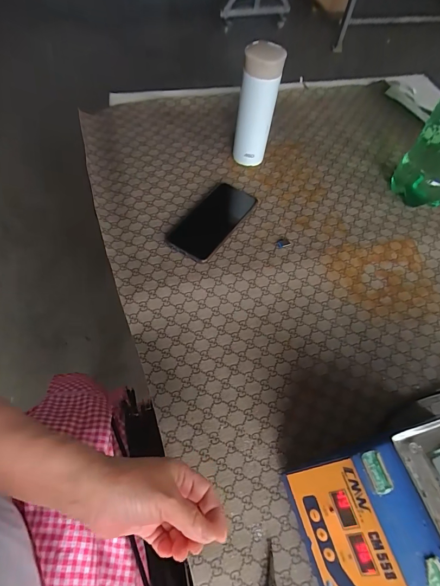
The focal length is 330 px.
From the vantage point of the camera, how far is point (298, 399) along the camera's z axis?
1.406 feet

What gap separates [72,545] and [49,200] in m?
1.27

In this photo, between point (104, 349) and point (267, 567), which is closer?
point (267, 567)

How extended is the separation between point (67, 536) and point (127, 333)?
0.95 metres

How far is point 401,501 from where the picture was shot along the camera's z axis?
0.989 feet

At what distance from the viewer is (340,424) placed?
1.369 feet

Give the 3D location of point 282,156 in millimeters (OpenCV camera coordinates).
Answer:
(125, -272, 668)

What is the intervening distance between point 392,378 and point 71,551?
42.0 cm

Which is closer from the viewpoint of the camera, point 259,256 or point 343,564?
point 343,564

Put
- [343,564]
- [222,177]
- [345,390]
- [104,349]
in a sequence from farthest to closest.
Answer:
[104,349] → [222,177] → [345,390] → [343,564]

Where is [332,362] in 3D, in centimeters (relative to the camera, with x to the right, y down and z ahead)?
(15.2, 9.5, 45.6)

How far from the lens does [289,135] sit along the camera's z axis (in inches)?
27.71

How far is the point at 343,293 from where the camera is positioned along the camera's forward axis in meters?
0.51

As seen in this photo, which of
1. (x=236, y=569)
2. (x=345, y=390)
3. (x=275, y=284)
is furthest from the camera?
(x=275, y=284)

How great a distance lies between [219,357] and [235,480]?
0.14 metres

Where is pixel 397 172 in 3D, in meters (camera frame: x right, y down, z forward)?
(0.309, -0.210, 0.584)

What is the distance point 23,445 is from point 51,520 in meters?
0.13

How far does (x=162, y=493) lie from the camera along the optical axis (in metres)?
0.26

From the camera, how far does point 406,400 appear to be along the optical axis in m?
0.43

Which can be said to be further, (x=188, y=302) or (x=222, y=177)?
(x=222, y=177)

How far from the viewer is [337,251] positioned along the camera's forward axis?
53.8 cm

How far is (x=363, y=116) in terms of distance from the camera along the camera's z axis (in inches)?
28.61

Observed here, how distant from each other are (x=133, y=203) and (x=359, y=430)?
19.05 inches
